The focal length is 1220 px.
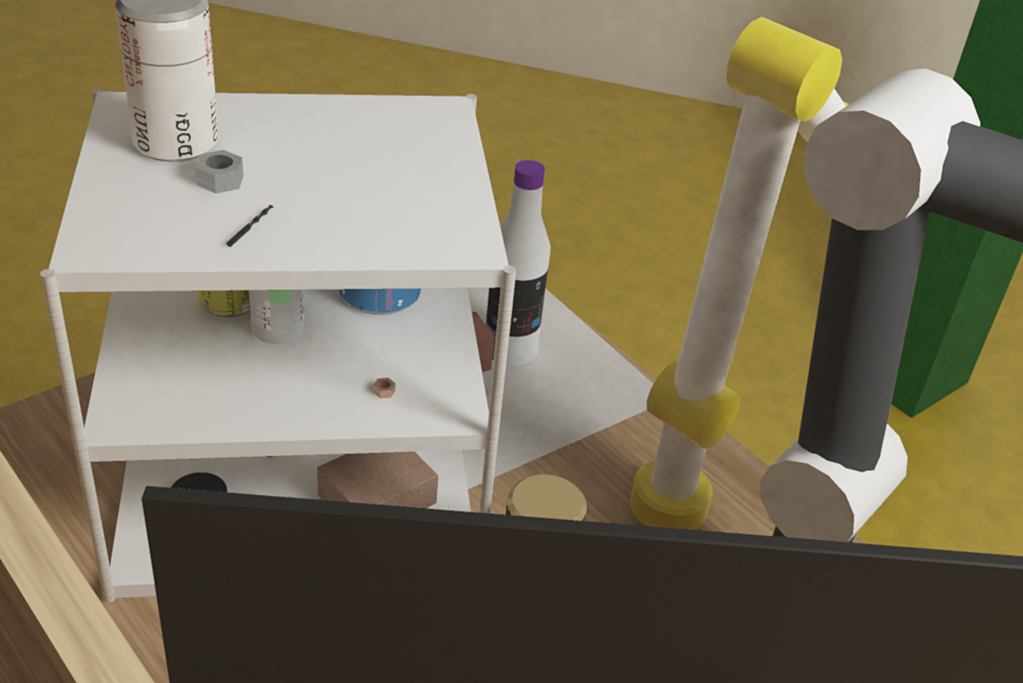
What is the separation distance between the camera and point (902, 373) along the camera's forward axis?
2423mm

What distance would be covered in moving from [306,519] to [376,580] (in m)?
0.050

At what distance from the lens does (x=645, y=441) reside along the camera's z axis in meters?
1.249

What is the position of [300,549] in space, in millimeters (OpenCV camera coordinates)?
(-97, 95, 558)

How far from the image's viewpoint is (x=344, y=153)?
0.981 meters

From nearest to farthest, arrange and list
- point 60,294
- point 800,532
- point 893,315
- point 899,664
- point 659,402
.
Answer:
point 899,664
point 893,315
point 800,532
point 659,402
point 60,294

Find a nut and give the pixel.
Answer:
(219,171)

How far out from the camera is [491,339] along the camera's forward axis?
4.225 feet

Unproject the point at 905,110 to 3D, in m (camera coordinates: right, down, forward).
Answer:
(0.249, -0.146, 0.771)

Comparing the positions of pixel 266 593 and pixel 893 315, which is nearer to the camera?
pixel 266 593

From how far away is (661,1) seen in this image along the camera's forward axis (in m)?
3.317

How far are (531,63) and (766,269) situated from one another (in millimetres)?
1092

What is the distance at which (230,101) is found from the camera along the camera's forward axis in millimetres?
1030

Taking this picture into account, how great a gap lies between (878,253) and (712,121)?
8.581ft

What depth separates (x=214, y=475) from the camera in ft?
3.683

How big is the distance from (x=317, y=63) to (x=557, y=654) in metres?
3.039

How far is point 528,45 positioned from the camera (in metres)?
3.496

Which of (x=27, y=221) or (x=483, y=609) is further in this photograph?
(x=27, y=221)
